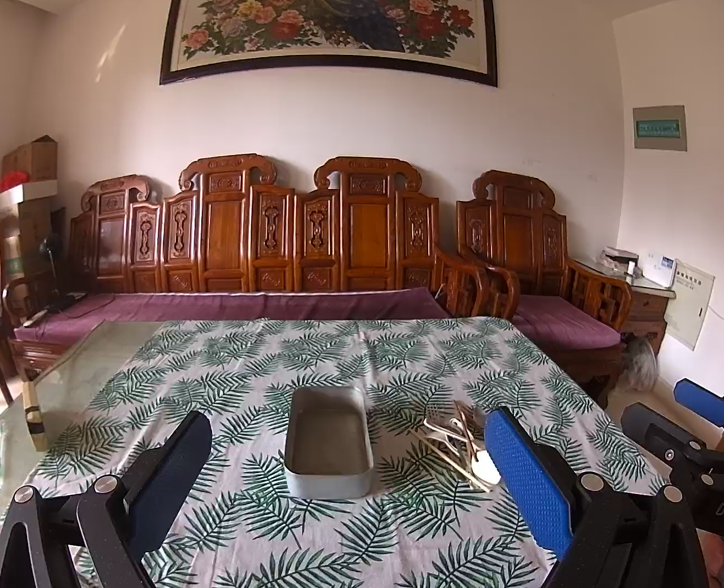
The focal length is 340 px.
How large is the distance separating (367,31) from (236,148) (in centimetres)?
92.8

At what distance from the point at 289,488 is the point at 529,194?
5.966 ft

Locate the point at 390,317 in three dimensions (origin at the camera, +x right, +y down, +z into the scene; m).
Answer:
(0.111, 0.090, 1.310)

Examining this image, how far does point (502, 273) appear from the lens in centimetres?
117.9

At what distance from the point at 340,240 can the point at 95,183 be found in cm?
148.4

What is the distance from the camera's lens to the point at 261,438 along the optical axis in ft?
1.68

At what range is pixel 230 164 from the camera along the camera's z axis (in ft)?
4.93

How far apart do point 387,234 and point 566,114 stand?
138.9 centimetres

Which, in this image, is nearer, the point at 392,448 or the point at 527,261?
the point at 392,448

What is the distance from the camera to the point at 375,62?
1.43m

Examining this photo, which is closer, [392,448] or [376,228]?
[392,448]

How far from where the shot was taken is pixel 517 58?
1.46 metres

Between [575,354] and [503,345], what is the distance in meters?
0.56

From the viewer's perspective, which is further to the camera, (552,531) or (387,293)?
(387,293)

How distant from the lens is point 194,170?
58.61 inches

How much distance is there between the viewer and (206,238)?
1.55 metres

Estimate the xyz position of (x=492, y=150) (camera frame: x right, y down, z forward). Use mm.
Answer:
(708, -783, 1618)

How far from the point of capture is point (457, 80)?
149.5 centimetres

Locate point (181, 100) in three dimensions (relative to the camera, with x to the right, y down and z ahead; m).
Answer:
(-0.936, -1.049, 1.397)

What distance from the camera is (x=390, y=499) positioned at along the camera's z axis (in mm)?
408

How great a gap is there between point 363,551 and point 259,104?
5.858 feet

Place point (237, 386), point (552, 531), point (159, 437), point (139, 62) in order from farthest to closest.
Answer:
point (139, 62), point (237, 386), point (159, 437), point (552, 531)

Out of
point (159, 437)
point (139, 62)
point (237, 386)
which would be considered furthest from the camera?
point (139, 62)
